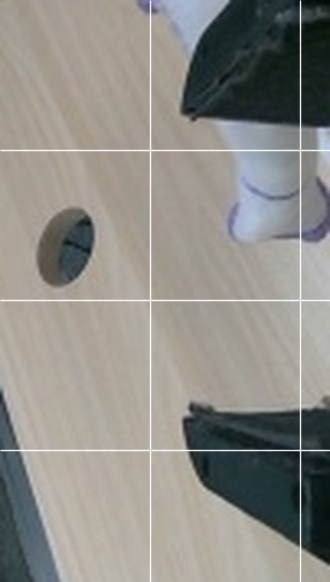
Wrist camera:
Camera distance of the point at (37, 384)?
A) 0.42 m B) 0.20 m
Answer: A
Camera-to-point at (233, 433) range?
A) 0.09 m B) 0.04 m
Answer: A
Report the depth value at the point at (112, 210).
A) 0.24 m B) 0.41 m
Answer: B
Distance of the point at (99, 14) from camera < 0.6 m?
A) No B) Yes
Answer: B
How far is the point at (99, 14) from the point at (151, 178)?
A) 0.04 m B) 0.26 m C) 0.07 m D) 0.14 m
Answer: D
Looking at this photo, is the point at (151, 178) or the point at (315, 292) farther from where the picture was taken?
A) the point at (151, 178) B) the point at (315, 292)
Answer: A
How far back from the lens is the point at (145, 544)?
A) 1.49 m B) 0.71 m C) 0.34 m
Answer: C
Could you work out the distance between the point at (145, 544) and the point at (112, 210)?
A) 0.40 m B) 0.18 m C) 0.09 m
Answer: B
